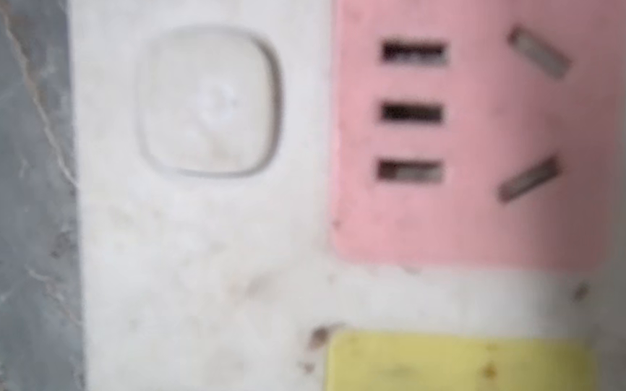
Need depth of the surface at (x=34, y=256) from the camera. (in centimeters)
9.9cm
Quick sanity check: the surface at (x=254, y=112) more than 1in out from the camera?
yes
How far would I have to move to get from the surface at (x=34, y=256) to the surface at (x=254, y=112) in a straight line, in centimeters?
6.0cm
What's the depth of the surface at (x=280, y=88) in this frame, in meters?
0.065m
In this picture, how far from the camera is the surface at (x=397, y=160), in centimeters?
6.1cm
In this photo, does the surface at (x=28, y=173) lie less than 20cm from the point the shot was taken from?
yes
